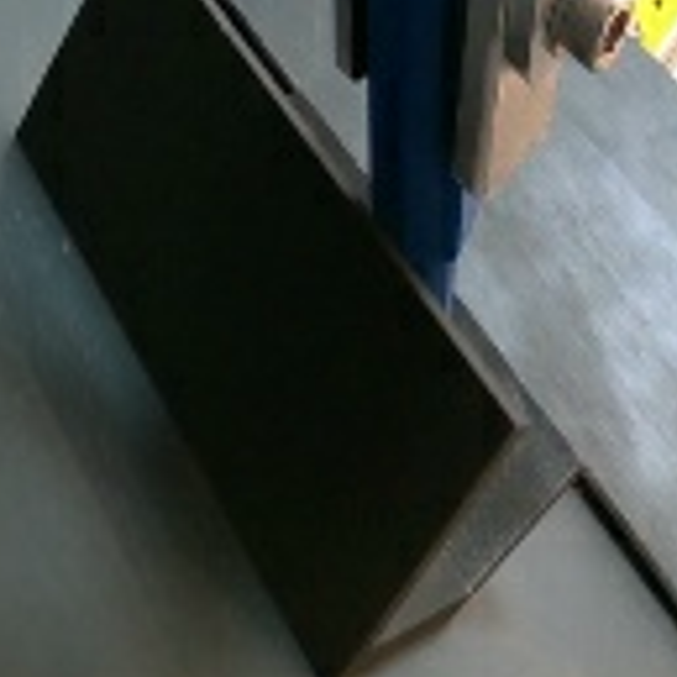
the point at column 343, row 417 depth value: 0.146 m.
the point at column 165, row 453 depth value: 0.155 m.
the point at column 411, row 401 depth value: 0.140 m.
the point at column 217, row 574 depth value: 0.144 m.
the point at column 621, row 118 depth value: 0.444 m.
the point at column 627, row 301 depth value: 0.392 m.
